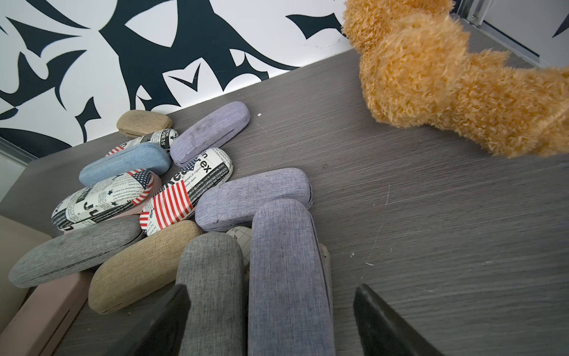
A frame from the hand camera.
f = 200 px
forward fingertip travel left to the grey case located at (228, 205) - 0.15 m.
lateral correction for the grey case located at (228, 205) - Left 0.06 m.
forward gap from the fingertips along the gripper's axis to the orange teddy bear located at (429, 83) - 0.09 m.
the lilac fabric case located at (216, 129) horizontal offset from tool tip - Left 0.10 m.
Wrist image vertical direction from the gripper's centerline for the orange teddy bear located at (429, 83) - Up.
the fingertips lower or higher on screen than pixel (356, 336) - Higher.
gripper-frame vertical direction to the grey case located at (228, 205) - Down.
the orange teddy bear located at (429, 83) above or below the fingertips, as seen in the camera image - Above.
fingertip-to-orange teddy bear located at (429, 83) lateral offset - Right 0.10 m.
